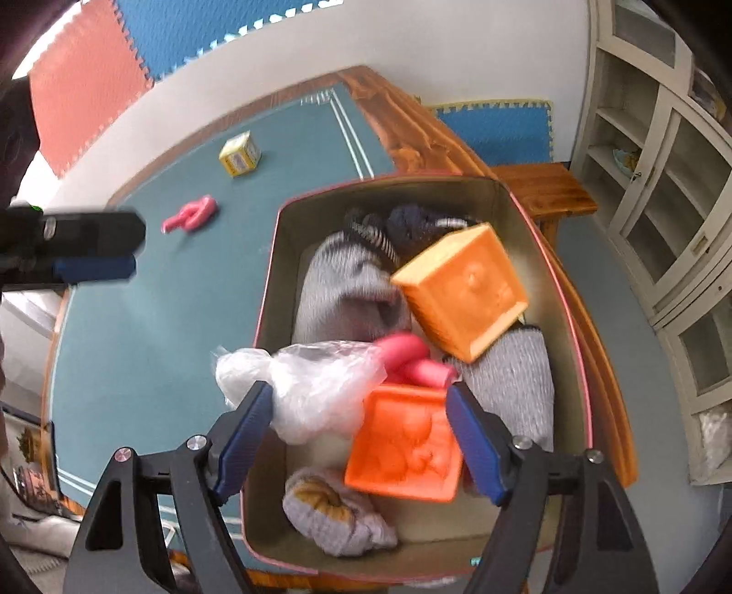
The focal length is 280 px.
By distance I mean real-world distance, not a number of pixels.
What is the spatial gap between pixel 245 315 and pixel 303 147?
27.5 centimetres

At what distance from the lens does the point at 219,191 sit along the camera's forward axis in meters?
0.36

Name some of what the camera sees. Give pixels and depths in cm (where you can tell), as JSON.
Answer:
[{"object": "orange embossed block", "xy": [407, 448], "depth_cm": 11.8}, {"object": "crumpled clear plastic bag", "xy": [316, 389]}, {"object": "pink knotted foam tube", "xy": [412, 361], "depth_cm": 15.3}]

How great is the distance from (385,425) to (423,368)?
41 mm

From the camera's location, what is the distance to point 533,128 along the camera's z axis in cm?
76.1

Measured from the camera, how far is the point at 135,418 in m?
0.22

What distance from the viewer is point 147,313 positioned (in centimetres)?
28.4

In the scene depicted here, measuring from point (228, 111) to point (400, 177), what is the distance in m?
0.78

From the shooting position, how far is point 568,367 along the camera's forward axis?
0.383ft

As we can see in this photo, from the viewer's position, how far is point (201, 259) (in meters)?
0.29

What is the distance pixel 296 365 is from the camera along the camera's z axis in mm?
120

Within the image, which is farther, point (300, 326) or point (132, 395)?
point (132, 395)

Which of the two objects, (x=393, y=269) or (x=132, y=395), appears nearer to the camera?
(x=393, y=269)

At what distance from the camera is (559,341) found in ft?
0.42

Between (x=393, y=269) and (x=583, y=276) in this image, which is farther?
(x=583, y=276)

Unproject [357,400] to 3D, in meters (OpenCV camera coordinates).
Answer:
(-0.001, 0.039, 0.119)

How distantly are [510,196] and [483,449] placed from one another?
0.552 ft

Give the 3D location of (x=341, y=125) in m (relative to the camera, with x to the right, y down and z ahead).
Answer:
(-0.030, -0.289, 0.368)
